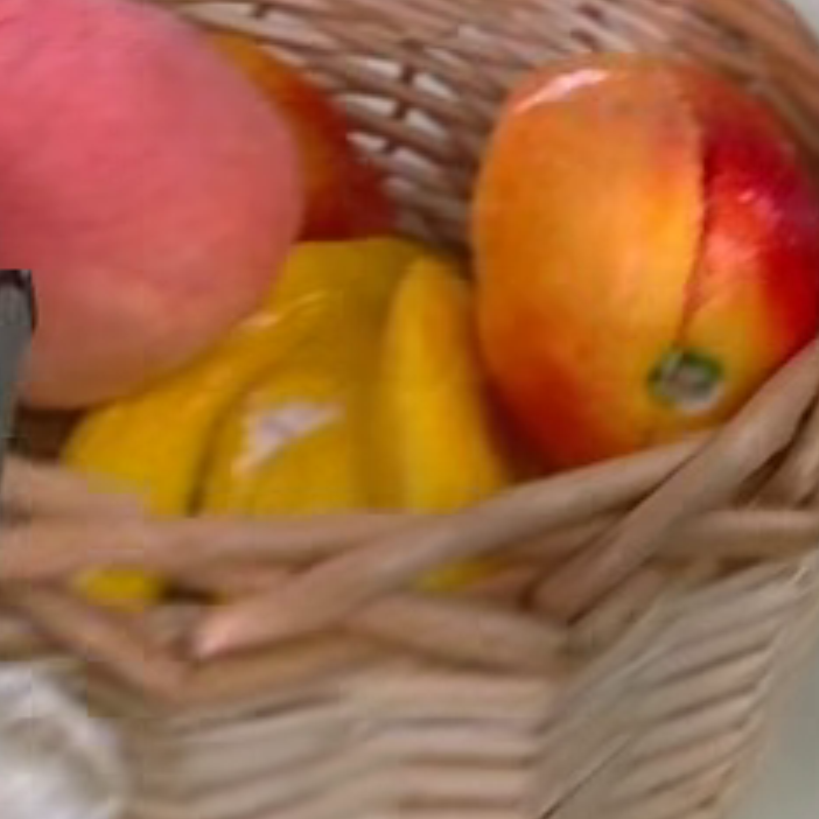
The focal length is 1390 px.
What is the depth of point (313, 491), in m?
0.20
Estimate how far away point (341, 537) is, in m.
0.12
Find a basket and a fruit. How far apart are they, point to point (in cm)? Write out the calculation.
Basket: pixel (411, 806), depth ~ 14.2 cm
Fruit: pixel (652, 239), depth ~ 18.3 cm
Offset in the image plane ~ 6.7 cm
Depth offset = 18.3 - 14.2 = 4.1 cm
Total distance = sqrt(offset in the image plane**2 + depth offset**2) = sqrt(6.7**2 + 4.1**2) = 7.9 cm
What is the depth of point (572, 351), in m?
0.19
